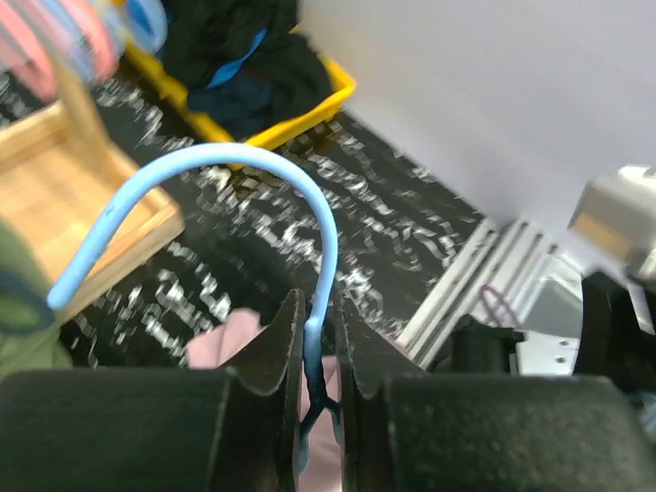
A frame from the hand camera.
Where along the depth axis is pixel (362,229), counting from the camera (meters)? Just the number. 0.613
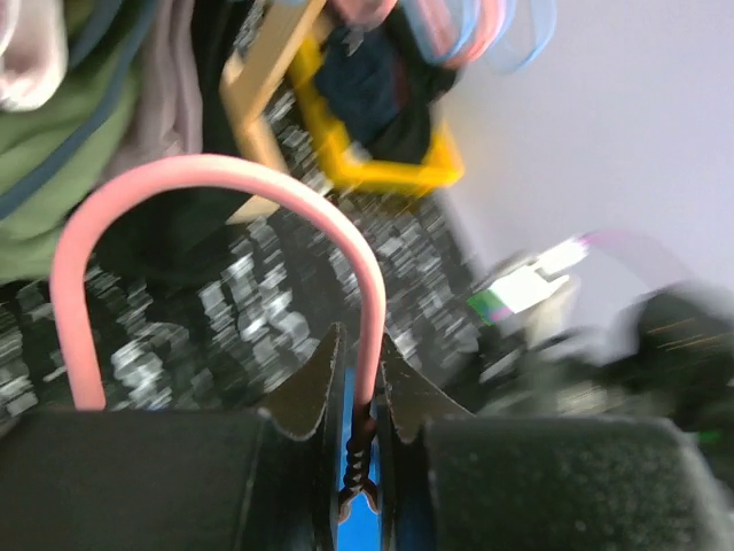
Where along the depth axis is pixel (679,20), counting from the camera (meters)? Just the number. 0.539
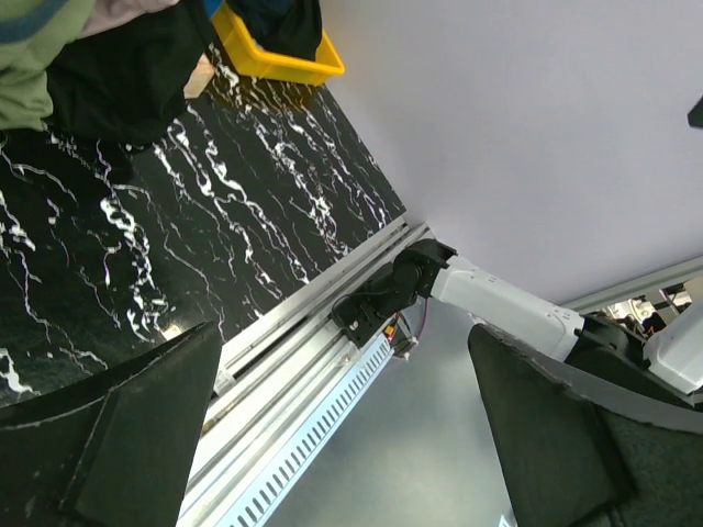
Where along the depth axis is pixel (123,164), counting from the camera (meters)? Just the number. 0.493
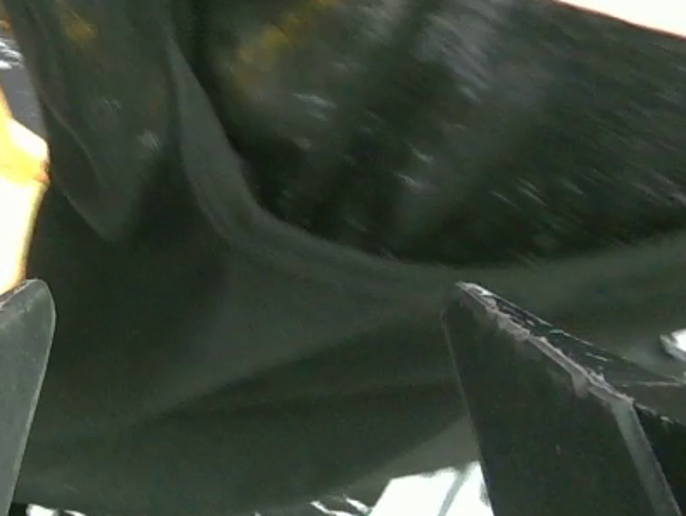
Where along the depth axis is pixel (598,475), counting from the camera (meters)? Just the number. 0.095
